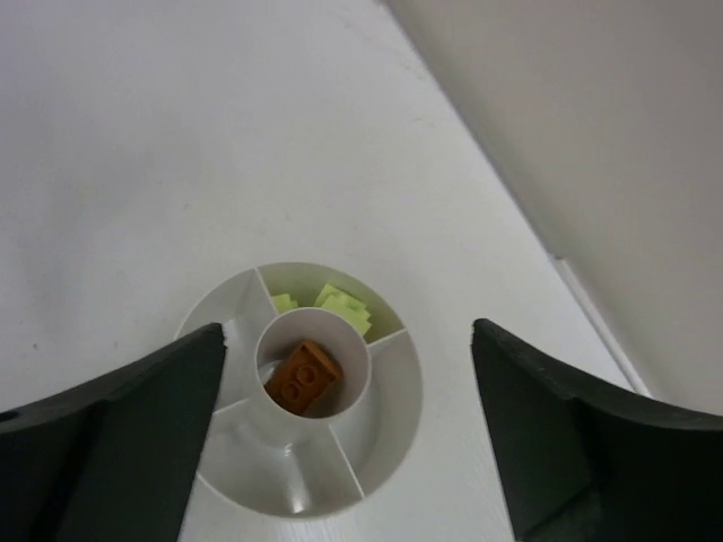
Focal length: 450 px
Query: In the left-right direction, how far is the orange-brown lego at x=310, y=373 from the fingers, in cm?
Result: Left: 2.7 cm
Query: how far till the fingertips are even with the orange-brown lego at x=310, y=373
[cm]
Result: Around 4.6 cm
